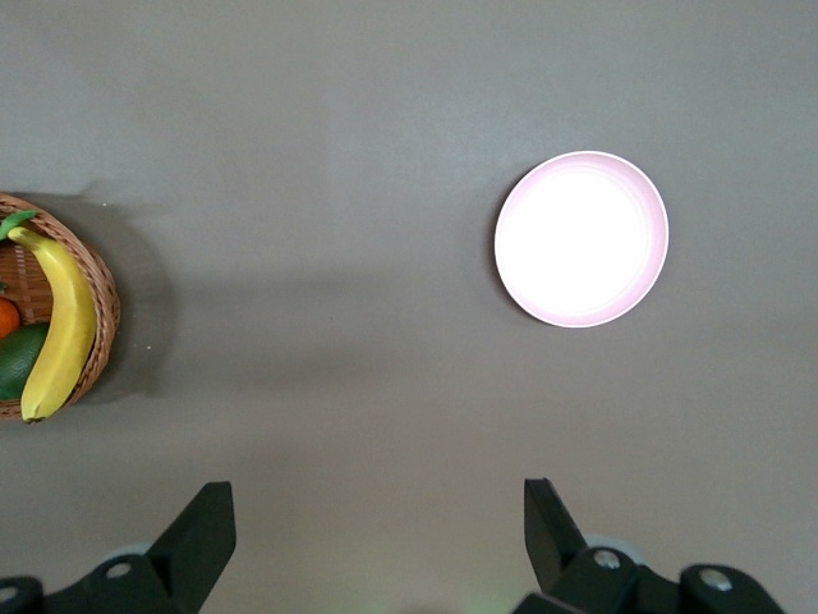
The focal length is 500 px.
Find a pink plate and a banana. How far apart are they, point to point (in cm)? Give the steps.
Pink plate: pixel (582, 241), depth ≈ 57.4 cm
Banana: pixel (64, 320), depth ≈ 51.4 cm
Difference in the image plane ≈ 56.9 cm
Depth difference = 57.4 - 51.4 = 6.0 cm
Distance = sqrt(difference in the image plane^2 + depth difference^2) = sqrt(56.9^2 + 6.0^2) = 57.2 cm
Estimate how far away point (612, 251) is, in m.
0.576
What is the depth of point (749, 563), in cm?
66.5
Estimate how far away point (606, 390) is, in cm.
61.5
